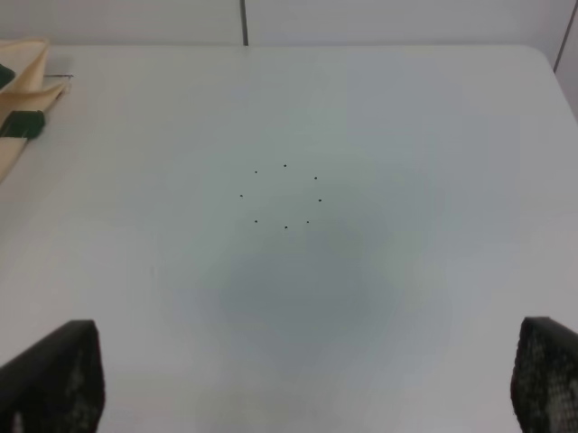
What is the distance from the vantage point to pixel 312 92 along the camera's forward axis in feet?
2.035

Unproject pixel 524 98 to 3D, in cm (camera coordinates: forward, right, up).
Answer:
(61.5, 25.8, 13.2)

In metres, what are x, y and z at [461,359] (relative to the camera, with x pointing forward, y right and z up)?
(0.399, 0.123, -0.103)

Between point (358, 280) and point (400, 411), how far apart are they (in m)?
0.111

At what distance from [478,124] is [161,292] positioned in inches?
14.52

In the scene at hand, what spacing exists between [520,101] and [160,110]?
0.394 meters

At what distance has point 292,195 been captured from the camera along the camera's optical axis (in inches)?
20.12

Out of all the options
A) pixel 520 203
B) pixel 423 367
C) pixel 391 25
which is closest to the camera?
pixel 423 367

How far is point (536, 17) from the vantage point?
671 mm

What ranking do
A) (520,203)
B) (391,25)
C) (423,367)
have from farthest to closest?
(391,25) > (520,203) > (423,367)

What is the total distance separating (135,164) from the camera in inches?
21.15

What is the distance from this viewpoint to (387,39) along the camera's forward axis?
0.696m

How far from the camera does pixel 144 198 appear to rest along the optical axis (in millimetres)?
506

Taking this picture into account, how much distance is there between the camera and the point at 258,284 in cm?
44.3

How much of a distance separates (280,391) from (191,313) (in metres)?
0.093

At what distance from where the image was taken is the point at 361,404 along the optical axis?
0.375 metres

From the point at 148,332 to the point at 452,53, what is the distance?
0.493 m

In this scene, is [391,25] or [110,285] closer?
[110,285]

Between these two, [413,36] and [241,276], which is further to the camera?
[413,36]

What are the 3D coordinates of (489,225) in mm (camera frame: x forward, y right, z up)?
(489, 176, -7)

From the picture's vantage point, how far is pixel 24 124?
556 mm

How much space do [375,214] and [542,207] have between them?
153 mm
